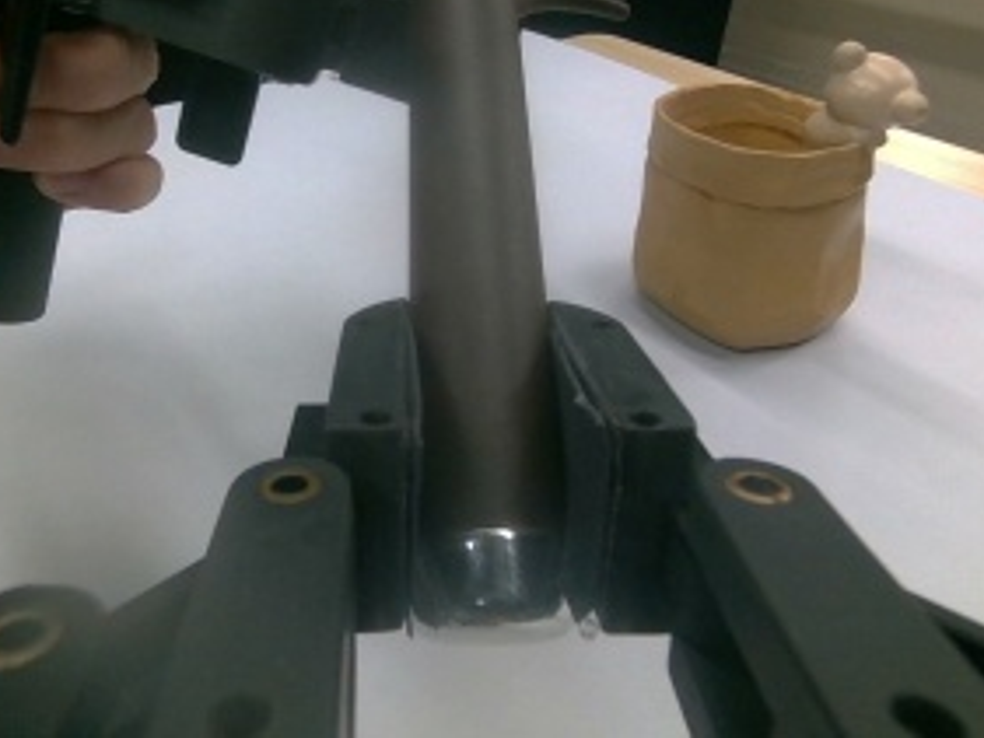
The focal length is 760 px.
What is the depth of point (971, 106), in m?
1.30
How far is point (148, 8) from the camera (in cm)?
11.3
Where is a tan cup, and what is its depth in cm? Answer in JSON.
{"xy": [747, 260], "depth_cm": 26.6}
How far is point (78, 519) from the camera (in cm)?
24.0
